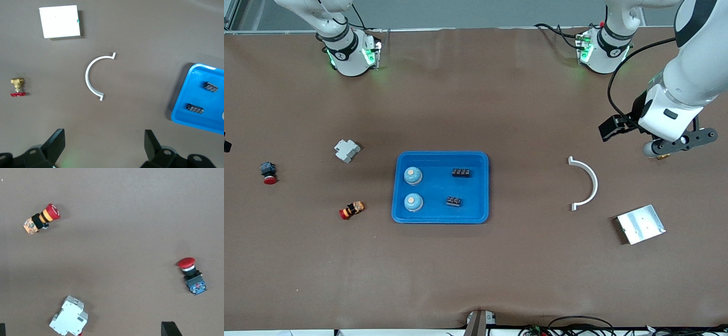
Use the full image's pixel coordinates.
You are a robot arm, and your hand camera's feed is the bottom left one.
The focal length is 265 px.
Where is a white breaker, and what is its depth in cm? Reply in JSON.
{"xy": [69, 318], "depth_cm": 58.3}
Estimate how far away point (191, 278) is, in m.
0.576
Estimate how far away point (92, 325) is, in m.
0.622
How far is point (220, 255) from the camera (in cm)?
59.3
